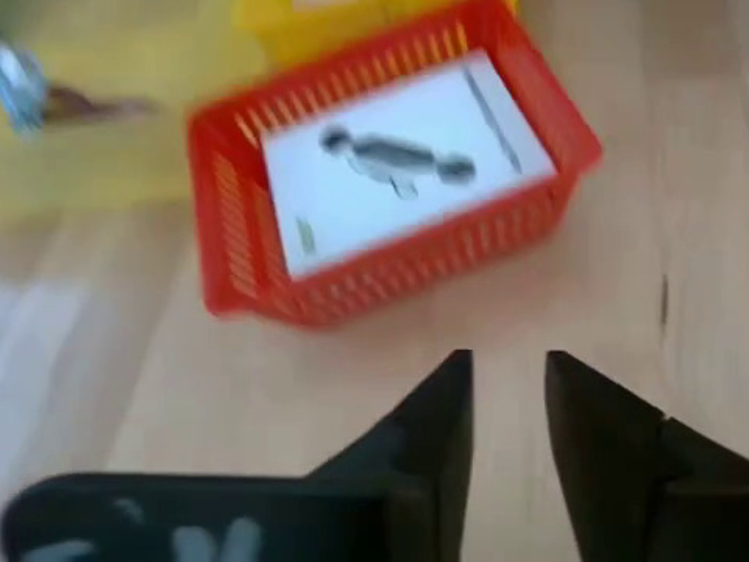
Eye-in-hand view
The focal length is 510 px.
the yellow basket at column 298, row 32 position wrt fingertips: 3.4 in to the left; 3.5 in up; 7.3 in forward
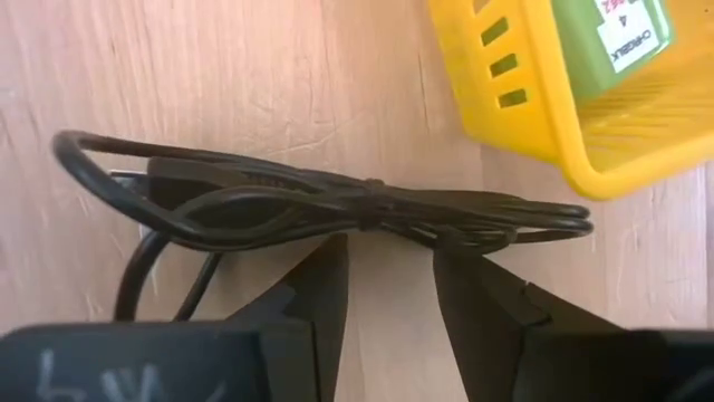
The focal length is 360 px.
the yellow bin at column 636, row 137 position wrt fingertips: 2.1 in to the right; 1.6 in up; 0.6 in back
